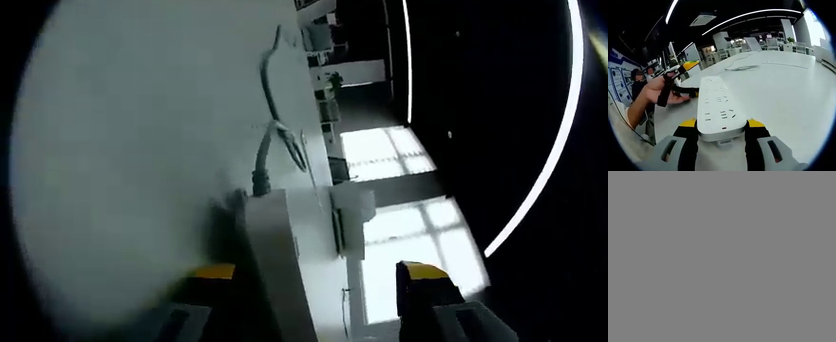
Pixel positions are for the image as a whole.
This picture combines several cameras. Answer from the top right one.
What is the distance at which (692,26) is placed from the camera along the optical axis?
264.3 centimetres

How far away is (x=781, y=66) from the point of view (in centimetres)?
27.3

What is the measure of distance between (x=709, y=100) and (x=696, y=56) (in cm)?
239.9

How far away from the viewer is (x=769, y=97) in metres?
0.15

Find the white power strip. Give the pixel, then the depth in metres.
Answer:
(716, 107), 0.120 metres

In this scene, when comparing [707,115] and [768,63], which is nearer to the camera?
[707,115]

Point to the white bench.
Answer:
[786, 92]

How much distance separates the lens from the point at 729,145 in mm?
90

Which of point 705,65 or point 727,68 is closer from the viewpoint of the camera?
point 727,68

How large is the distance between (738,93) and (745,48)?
3338 mm

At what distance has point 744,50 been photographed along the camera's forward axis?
2.99m

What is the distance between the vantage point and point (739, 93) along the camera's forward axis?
20.1 cm

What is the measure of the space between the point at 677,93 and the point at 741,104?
205 millimetres

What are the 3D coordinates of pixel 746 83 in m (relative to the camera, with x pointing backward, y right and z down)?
(-0.240, 0.081, -0.011)

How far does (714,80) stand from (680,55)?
17.805 ft

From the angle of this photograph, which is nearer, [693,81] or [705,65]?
[693,81]

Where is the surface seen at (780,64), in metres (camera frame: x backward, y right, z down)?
(-0.295, 0.310, -0.116)

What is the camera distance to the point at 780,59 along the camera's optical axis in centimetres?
35.9

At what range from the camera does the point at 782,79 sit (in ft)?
0.62
